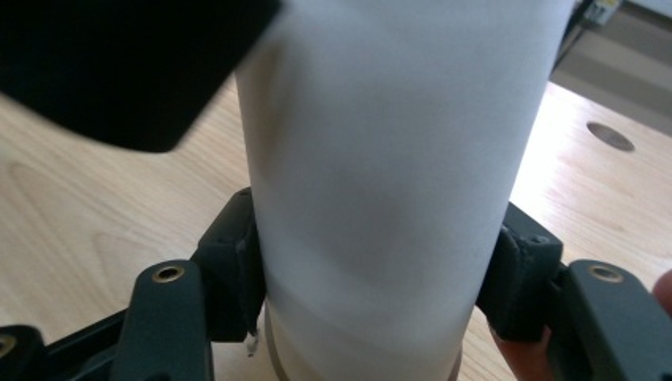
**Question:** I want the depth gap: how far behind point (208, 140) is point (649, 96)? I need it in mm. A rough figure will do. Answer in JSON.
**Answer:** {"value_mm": 1003}

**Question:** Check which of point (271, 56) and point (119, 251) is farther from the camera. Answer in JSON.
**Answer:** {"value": "point (119, 251)"}

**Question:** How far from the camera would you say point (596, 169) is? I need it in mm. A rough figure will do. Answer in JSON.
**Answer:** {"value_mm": 298}

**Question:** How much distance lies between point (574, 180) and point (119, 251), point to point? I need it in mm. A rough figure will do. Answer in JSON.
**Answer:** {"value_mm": 313}

